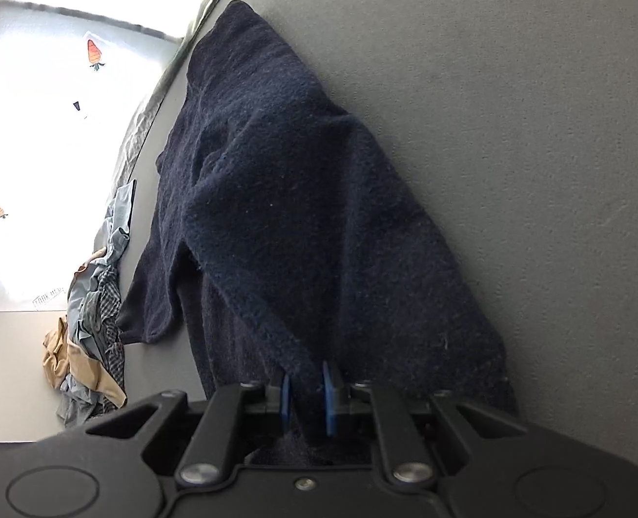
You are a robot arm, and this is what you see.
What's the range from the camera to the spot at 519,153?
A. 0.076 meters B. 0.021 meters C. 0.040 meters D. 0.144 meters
D.
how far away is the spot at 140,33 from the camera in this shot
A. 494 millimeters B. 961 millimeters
A.
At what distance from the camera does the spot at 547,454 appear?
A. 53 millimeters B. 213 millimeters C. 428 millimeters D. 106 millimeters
A.
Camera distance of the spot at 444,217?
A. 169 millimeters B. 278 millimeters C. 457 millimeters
A.
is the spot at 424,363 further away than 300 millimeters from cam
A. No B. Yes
A.
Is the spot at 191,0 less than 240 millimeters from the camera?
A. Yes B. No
B.
